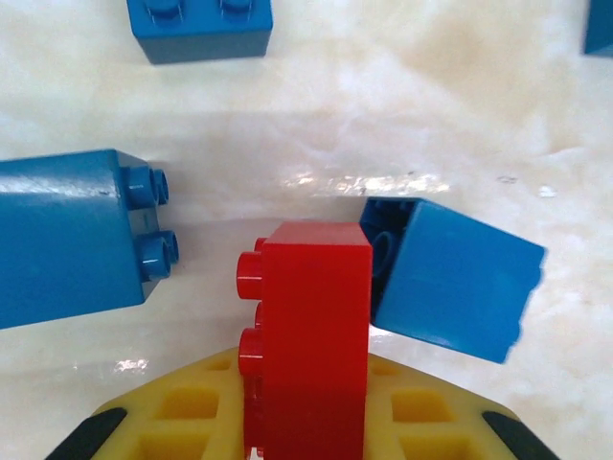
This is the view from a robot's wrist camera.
camera-to-surface at (380, 228) distance: 9.9 cm.
point-to-point distance the surface at (354, 86)–the red lego located at (311, 335): 8.0 cm.
camera-to-tabletop located at (383, 96) distance: 11.3 cm.
distance camera to the red lego located at (311, 335): 6.0 cm.
the surface at (354, 86) depth from viewpoint: 11.1 cm.
the surface at (510, 196) minus the surface at (123, 47) depth: 2.7 cm.
the surface at (242, 143) z-depth: 10.7 cm.
